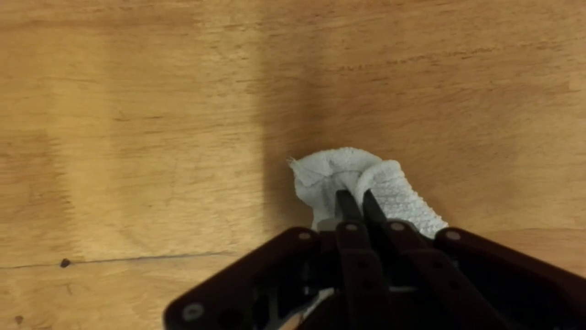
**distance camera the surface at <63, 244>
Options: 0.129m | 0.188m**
0.188m

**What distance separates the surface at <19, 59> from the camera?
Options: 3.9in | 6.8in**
6.8in

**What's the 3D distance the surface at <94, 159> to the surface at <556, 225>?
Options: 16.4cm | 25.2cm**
25.2cm

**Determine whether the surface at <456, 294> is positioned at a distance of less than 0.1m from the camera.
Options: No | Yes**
Yes

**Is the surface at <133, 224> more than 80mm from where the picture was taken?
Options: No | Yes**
Yes

